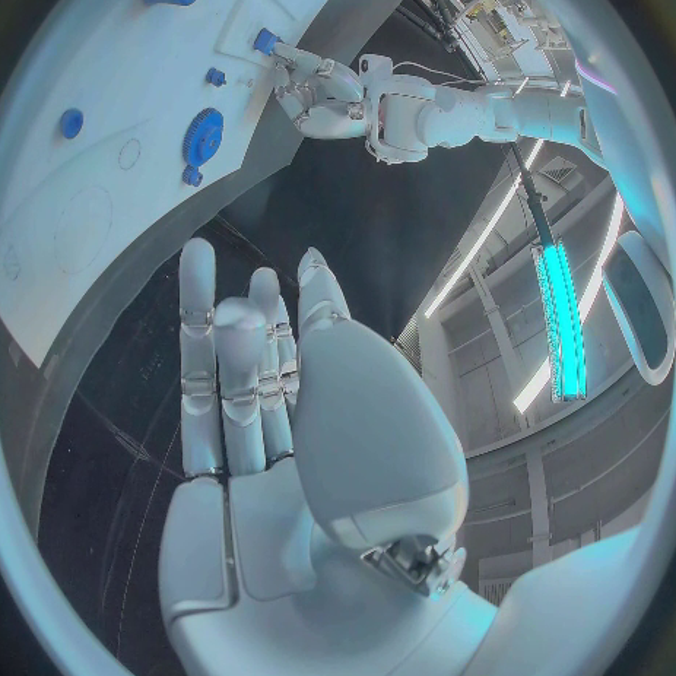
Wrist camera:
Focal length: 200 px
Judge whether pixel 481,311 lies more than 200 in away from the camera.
no
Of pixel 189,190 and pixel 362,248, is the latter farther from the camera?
yes
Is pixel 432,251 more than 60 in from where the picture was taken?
no
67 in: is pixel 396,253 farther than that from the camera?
no
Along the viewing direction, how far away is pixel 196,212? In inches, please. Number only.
9.8
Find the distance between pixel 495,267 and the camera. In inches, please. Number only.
89.4
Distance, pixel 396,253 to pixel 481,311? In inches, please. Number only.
84.2
